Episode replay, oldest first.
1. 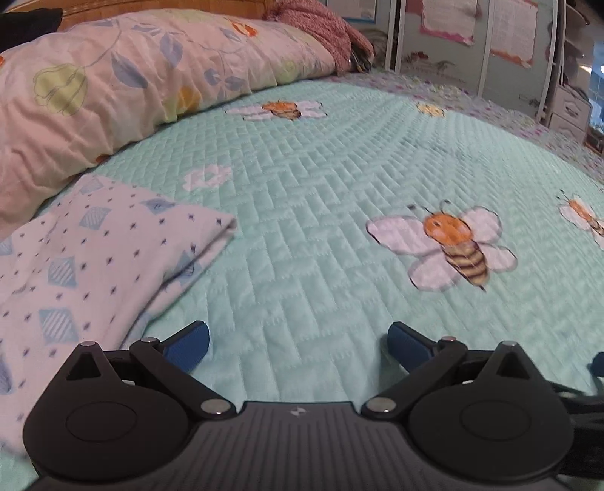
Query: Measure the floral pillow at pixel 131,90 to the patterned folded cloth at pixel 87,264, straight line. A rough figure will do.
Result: About 290 mm
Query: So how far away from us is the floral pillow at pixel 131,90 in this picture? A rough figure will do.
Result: About 288 mm
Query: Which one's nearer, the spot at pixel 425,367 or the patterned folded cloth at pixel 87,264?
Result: The spot at pixel 425,367
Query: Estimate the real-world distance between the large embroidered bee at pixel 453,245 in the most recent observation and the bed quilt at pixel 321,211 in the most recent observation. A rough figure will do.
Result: About 114 mm
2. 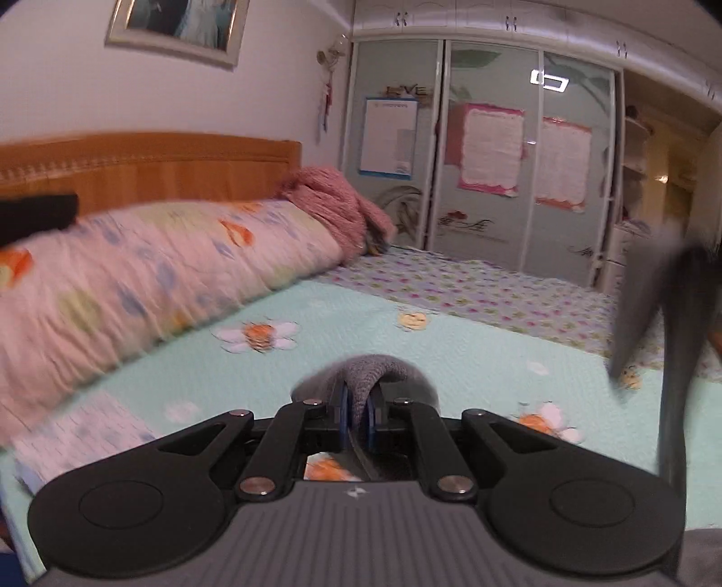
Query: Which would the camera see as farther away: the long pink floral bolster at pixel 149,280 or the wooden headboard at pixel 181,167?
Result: The wooden headboard
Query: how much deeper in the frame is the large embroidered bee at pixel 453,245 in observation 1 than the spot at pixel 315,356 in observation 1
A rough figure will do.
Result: About 67 mm
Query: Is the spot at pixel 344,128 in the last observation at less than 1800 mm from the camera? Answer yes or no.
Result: No
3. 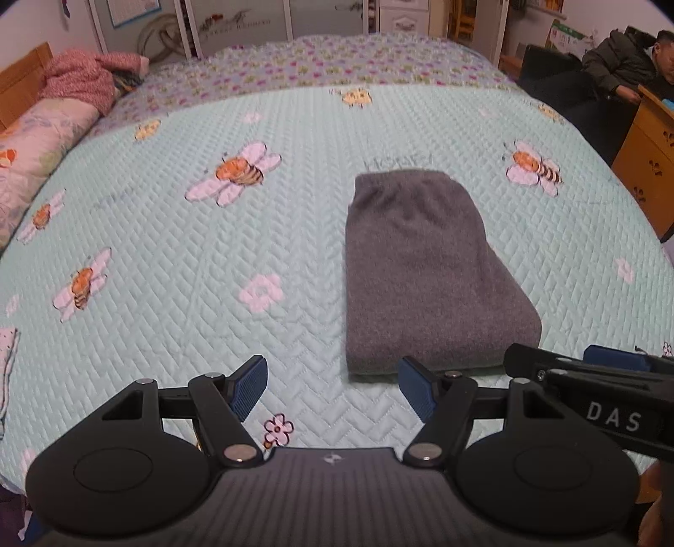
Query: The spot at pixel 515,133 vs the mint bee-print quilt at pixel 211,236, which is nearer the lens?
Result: The mint bee-print quilt at pixel 211,236
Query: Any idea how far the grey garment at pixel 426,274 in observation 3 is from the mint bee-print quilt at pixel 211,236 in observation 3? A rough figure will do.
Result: About 298 mm
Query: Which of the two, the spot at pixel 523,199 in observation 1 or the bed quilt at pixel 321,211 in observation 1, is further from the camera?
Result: The spot at pixel 523,199 in observation 1
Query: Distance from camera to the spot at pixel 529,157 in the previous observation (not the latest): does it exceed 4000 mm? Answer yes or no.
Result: No
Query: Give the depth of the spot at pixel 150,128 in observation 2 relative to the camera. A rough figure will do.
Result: About 1028 mm
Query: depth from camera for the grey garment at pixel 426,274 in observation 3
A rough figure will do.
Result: About 325 mm
